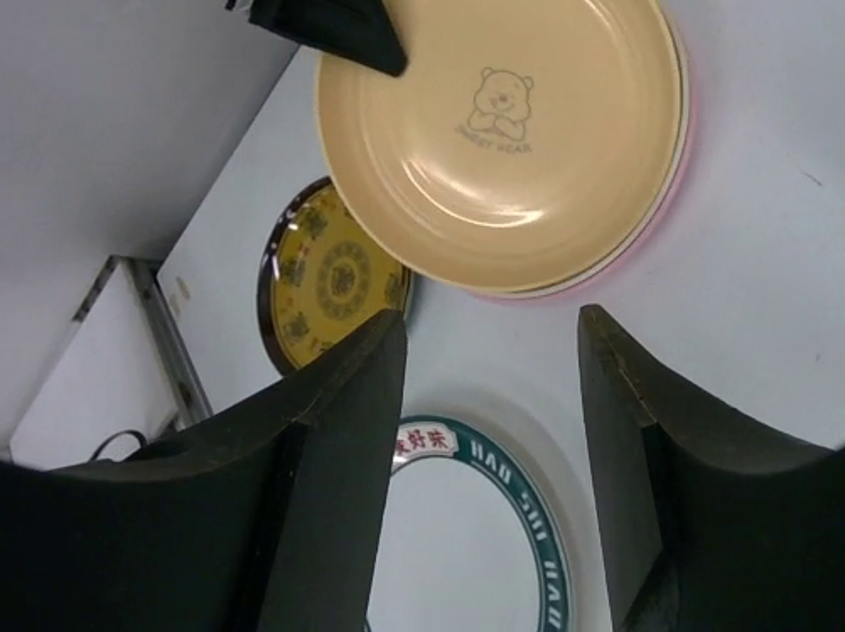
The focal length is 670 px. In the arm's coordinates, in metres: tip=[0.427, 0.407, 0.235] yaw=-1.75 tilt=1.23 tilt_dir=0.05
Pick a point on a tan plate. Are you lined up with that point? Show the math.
Tan plate: at (505, 162)
Where the gripper would land, going straight down: (740, 374)
Error right in the picture ≈ -0.109 m
Error up in the picture ≈ 0.120 m
Picture right, in the arm's axes = (cos(yaw), sin(yaw)) = (cos(-1.75), sin(-1.75)) = (-0.178, -0.984)
Picture up, in the arm's axes = (-sin(yaw), cos(yaw)) = (0.984, -0.178)
Move = error right * picture right + error up * picture up = -0.109 * (-0.178, -0.984) + 0.120 * (0.984, -0.178) = (0.137, 0.086) m
Target = tip + move = (0.427, 0.407) + (0.137, 0.086) = (0.564, 0.493) m
Distance to move = sqrt(0.137^2 + 0.086^2) = 0.162 m
Lined up (within 0.02 m)? 0.162 >= 0.02, so no
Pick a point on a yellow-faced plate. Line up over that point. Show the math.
Yellow-faced plate: at (329, 278)
Where the gripper would land, going straight down: (740, 374)
Error right in the picture ≈ -0.277 m
Error up in the picture ≈ 0.081 m
Picture right, in the arm's axes = (cos(yaw), sin(yaw)) = (cos(-1.75), sin(-1.75)) = (-0.178, -0.984)
Picture up, in the arm's axes = (-sin(yaw), cos(yaw)) = (0.984, -0.178)
Move = error right * picture right + error up * picture up = -0.277 * (-0.178, -0.984) + 0.081 * (0.984, -0.178) = (0.129, 0.258) m
Target = tip + move = (0.427, 0.407) + (0.129, 0.258) = (0.556, 0.665) m
Distance to move = sqrt(0.129^2 + 0.258^2) = 0.288 m
Already lined up (within 0.02 m)? 0.288 >= 0.02, so no
